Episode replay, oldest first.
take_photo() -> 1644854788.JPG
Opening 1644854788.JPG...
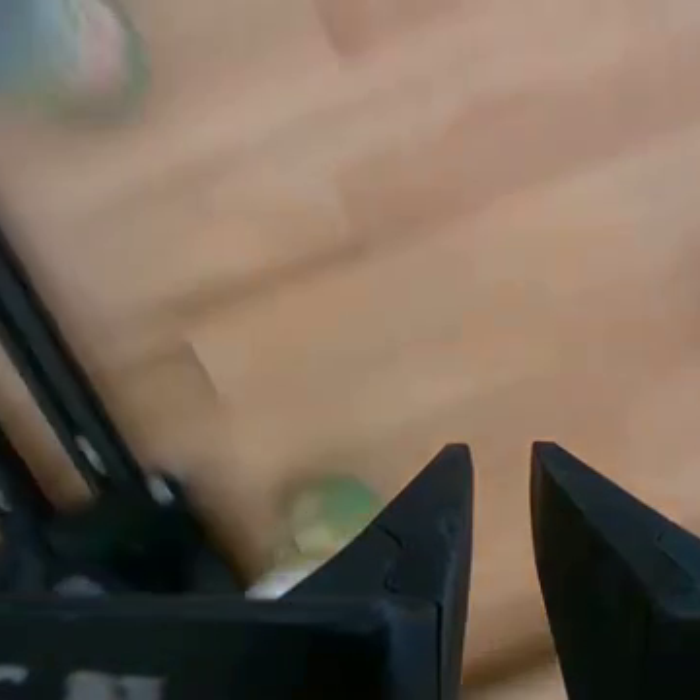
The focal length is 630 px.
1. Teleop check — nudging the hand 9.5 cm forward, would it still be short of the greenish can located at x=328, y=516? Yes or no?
Yes.
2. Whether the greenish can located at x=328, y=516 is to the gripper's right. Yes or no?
No.
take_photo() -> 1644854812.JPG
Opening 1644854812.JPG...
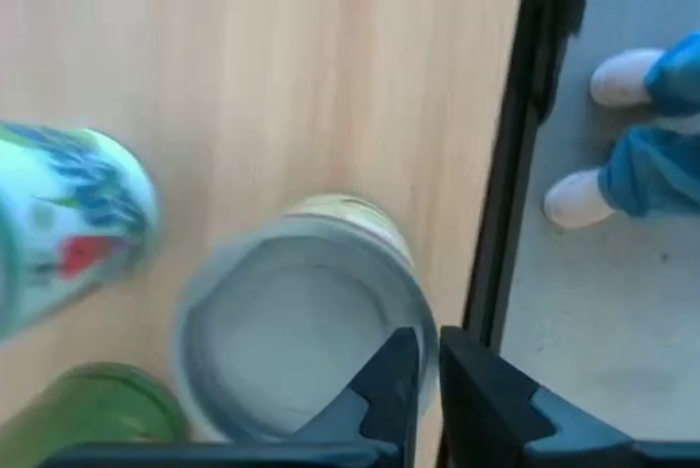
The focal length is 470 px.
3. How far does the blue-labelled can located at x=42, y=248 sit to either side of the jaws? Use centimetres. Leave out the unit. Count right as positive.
-9.4
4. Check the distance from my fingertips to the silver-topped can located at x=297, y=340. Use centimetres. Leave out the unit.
3.4
